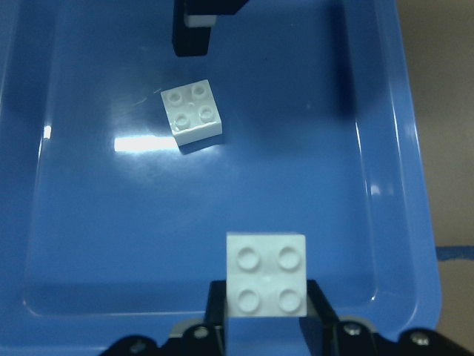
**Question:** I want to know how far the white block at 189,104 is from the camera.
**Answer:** 0.219 m.

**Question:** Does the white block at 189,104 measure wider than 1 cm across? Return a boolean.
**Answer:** true

